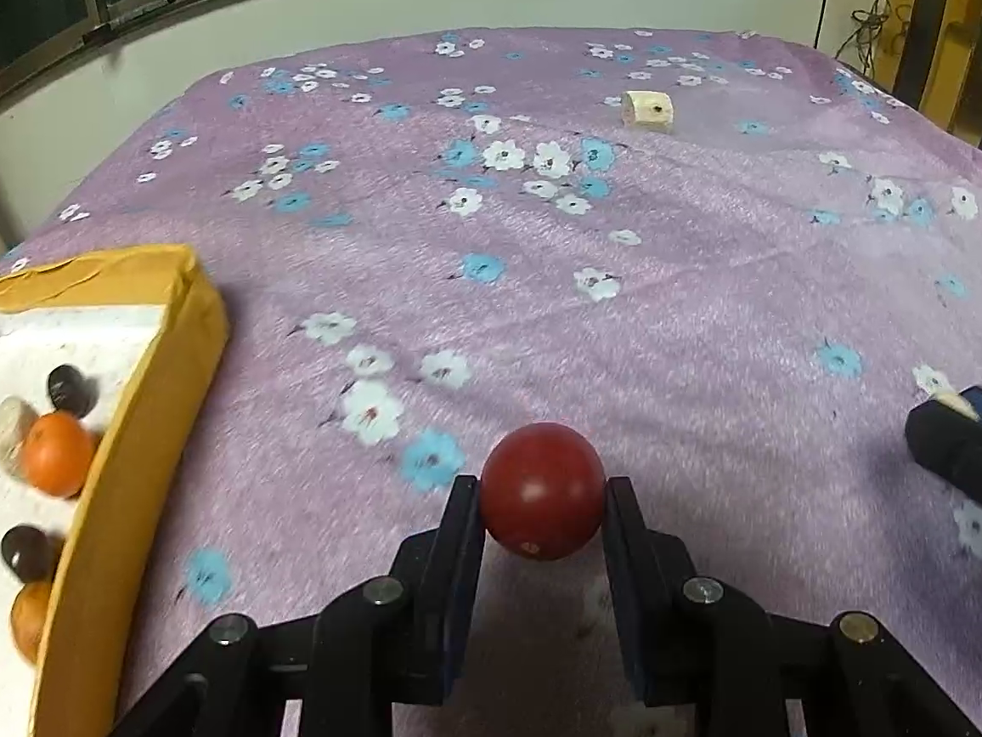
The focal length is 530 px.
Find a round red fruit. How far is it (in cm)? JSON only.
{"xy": [540, 503], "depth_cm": 9.6}
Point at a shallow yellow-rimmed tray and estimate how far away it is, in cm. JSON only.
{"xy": [177, 358], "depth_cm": 15.3}
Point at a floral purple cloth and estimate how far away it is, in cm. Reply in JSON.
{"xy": [442, 242], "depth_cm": 23.3}
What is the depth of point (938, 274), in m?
0.230
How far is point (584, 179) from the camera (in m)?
0.274
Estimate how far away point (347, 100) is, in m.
0.368
